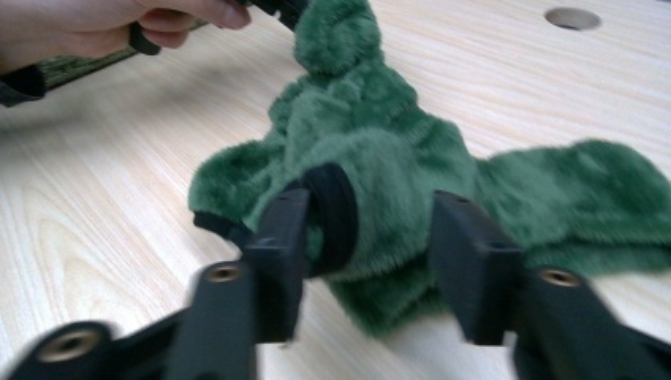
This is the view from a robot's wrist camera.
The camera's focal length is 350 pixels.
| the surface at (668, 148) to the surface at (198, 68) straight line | 36.6 centimeters. |
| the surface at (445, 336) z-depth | 15.8 centimeters. |
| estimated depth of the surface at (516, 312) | 7.0 centimeters. |
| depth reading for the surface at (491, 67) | 29.0 centimeters. |
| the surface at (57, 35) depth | 22.7 centimeters. |
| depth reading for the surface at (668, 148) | 22.1 centimeters. |
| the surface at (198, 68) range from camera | 31.8 centimeters. |
